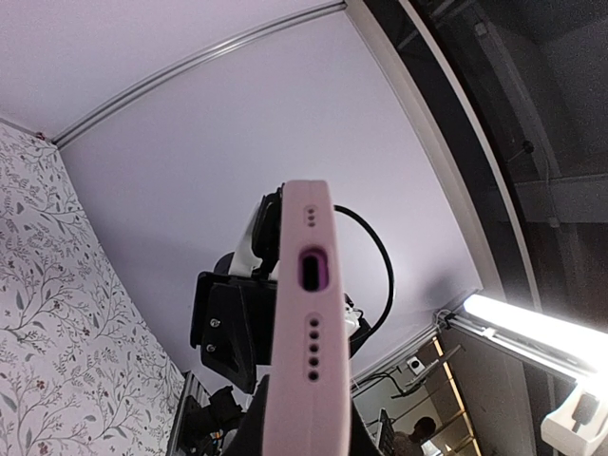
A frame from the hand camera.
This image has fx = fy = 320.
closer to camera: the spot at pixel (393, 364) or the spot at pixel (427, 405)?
It looks like the spot at pixel (393, 364) is nearer.
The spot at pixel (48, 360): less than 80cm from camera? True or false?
true
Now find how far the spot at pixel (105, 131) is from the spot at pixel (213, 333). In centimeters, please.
The distance is about 77.4cm.
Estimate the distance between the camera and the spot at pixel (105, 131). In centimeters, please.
Around 74.6cm.
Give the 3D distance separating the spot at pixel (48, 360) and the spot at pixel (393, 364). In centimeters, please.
Approximately 89.7cm.
